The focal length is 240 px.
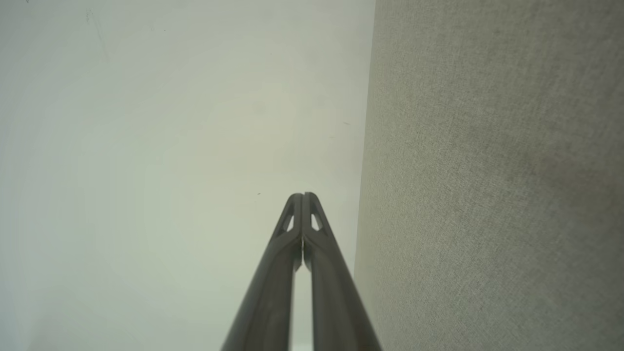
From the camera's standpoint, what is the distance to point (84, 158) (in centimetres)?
45.4

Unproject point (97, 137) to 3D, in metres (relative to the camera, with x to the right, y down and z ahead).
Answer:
(-0.407, -0.107, 0.439)

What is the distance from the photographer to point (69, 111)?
42.4 centimetres

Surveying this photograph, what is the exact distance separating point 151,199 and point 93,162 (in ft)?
0.418

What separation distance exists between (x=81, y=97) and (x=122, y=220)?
0.252 meters

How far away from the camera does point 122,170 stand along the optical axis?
465mm

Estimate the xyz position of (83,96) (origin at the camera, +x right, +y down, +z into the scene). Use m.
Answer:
(-0.417, -0.178, 0.418)

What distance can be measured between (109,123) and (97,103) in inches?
1.52

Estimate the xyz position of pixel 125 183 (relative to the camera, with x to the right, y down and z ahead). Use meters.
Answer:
(-0.379, -0.022, 0.476)

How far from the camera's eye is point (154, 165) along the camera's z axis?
1.527ft

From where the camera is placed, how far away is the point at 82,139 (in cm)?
44.0

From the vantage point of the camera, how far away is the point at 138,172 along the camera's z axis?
0.468 m

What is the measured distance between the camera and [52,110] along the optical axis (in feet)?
1.383

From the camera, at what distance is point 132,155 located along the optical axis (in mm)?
456

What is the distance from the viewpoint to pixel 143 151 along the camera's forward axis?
454 millimetres
